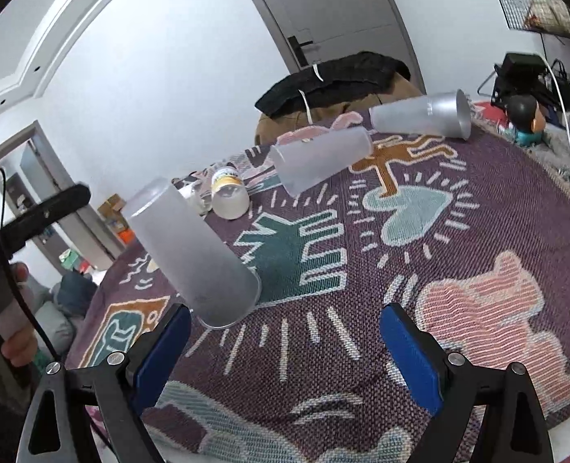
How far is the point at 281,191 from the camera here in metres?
0.43

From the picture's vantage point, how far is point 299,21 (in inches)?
48.66

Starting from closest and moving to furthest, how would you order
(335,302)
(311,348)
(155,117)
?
(311,348) → (335,302) → (155,117)

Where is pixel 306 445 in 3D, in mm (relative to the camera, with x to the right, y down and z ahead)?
(15, 145, 125)

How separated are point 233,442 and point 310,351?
10.0 centimetres

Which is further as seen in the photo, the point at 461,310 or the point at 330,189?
the point at 330,189

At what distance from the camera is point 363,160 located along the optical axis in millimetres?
394

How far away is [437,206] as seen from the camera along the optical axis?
24.4cm

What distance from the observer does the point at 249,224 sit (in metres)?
0.39

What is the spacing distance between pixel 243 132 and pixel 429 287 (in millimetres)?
1864

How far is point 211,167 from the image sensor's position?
0.63 metres

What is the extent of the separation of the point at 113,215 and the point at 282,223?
2.67 meters

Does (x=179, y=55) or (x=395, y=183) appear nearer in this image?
(x=395, y=183)

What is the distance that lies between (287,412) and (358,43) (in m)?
1.87

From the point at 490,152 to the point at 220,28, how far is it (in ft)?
5.95

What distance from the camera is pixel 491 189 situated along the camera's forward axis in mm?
218

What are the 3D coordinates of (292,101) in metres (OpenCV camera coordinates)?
(0.025, -0.409, 0.721)

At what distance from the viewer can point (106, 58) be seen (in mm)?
1346

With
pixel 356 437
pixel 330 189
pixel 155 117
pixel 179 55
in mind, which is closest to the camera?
pixel 356 437

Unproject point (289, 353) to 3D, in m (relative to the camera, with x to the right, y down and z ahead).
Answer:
(0.004, 0.102, 0.193)

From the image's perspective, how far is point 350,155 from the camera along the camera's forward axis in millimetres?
365

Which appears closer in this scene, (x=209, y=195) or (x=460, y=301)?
(x=460, y=301)

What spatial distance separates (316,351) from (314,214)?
0.19 meters
